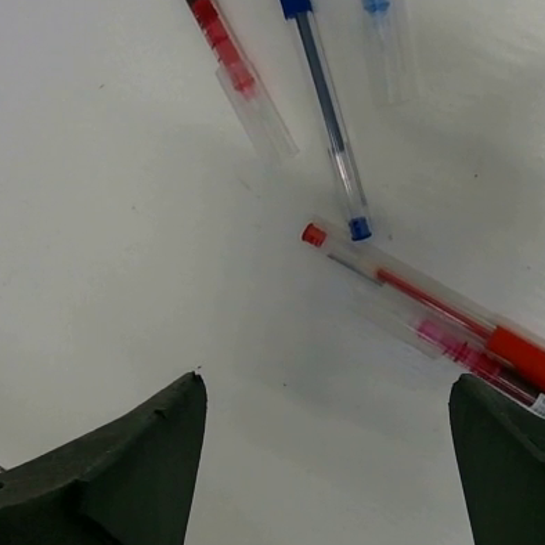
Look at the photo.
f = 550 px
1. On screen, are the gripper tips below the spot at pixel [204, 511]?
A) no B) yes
A)
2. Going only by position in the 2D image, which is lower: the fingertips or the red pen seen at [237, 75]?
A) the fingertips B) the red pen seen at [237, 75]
A)
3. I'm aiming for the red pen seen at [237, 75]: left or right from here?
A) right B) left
B)
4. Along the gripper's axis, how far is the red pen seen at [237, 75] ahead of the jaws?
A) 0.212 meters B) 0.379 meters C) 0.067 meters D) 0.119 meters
D)
